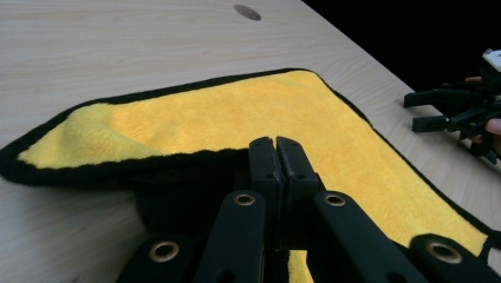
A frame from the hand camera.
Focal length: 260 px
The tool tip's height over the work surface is 80 mm.
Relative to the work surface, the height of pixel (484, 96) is 81 mm.
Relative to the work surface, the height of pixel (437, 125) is 30 mm.
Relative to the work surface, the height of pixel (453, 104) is 47 mm.
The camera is 157 mm above the work surface.
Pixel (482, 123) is 63 mm above the work surface.
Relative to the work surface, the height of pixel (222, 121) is 0 mm.
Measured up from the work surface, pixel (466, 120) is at 56 mm.
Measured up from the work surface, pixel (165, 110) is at 0 mm.
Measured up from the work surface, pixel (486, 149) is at 21 mm.
